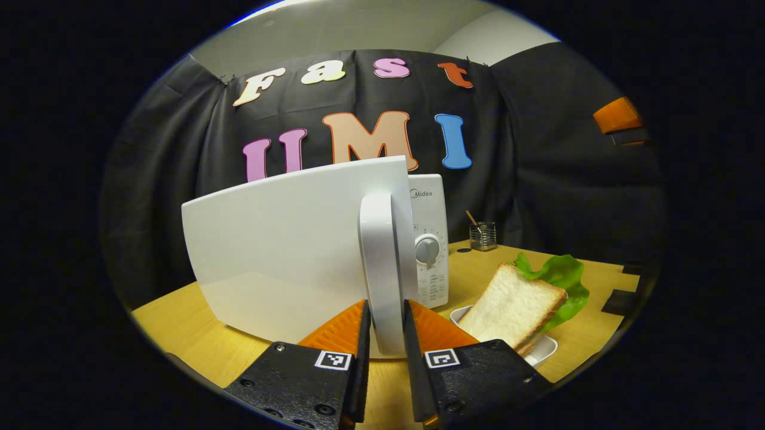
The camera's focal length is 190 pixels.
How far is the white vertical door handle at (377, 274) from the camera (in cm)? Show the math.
Physical size ≈ 2.0 cm
Edges: (364, 276), (399, 272)
Size in the image = √((399 − 364)² + (276 − 272)²) = 35 px
Distance from the camera = focal length × physical size / size in the image = 190 × 2.0 / 35 = 10.9 cm
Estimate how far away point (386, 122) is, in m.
0.67
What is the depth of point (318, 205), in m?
0.13
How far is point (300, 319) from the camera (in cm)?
14.2
